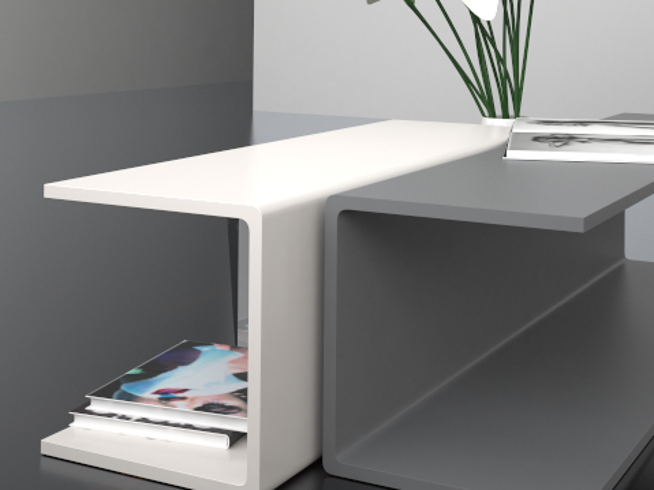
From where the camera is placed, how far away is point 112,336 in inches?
78.0

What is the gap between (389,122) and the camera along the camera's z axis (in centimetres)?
221

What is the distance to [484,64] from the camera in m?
2.40

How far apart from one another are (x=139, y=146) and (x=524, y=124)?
8.81 feet

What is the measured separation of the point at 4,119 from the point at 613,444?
4.45 metres

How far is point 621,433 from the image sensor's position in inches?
59.9

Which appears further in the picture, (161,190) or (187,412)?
(187,412)

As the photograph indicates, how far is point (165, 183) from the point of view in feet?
4.72

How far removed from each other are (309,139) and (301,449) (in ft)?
2.05

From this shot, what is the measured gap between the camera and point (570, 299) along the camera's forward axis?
2166mm

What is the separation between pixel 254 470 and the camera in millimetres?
1344

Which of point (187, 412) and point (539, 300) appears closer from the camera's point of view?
point (187, 412)

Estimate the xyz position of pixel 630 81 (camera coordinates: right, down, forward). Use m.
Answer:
(1.28, -0.68, 5.06)

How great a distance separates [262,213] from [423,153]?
510 mm

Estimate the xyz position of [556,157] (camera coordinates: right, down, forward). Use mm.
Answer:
(319, -121, 1683)

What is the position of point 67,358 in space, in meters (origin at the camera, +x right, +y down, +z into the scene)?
(-0.39, 0.16, 1.86)

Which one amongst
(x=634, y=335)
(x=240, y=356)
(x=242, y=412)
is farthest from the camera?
(x=634, y=335)

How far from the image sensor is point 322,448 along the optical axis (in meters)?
1.43

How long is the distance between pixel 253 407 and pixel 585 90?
4.09 m

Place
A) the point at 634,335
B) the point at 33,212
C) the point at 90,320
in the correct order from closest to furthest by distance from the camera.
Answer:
the point at 634,335 < the point at 90,320 < the point at 33,212

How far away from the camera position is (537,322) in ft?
6.60

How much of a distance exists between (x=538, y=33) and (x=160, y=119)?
69.5 inches

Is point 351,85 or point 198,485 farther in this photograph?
point 351,85
